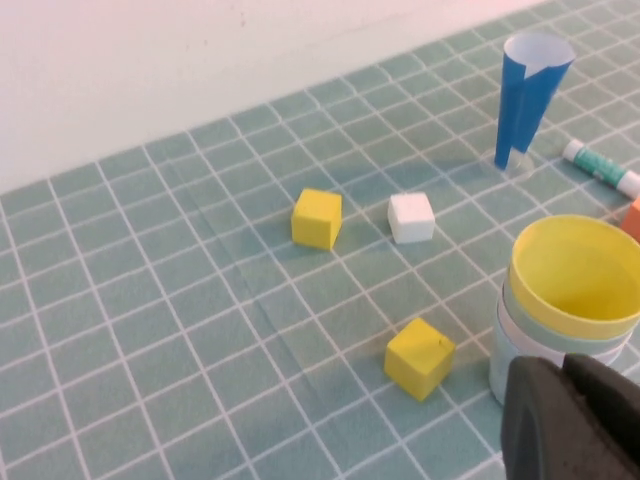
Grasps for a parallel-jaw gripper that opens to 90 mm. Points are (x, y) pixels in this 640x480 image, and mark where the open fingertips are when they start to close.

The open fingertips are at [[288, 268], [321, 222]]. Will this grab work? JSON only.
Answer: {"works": false, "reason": "finger_hits_object"}

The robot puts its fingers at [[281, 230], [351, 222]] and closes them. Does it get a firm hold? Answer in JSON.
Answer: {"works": true}

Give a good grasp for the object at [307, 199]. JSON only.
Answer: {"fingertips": [[287, 220], [349, 235]]}

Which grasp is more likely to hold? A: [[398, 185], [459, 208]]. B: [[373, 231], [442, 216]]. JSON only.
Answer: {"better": "B", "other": "misses"}

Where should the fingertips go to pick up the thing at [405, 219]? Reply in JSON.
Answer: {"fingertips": [[378, 229], [439, 222]]}

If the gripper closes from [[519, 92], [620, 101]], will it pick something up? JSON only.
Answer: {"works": false, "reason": "slips"}

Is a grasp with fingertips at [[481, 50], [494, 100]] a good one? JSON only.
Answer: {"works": false, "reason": "slips"}

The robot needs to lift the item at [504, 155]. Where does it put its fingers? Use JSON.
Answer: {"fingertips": [[484, 75], [582, 74]]}

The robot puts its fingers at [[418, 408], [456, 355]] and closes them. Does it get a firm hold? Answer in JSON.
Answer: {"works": true}

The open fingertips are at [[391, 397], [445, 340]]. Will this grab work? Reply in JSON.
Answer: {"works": true}

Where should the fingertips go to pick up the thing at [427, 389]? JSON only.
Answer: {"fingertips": [[370, 388], [461, 344]]}

